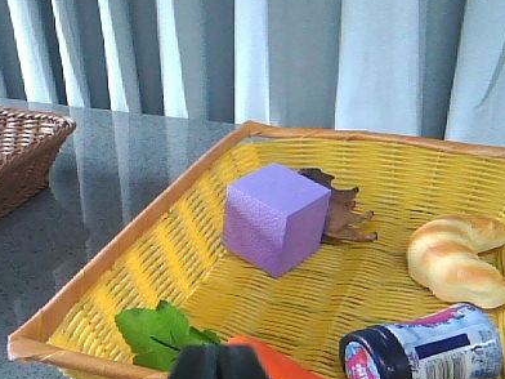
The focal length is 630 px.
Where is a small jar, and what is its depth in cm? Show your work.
Location: (398, 364)
Edges: (347, 376), (498, 338)
Span in pixels = sqrt((498 - 347)^2 + (376 - 338)^2) = 156 px
True span: about 8.8 cm
Distance from the camera = focal length * true span / span in pixels = 630 * 8.8 / 156 = 35.5 cm
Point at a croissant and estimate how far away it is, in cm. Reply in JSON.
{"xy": [445, 248], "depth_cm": 46.3}
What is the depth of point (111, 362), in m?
0.31
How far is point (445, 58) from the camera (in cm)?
72.8
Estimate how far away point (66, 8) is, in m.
0.85
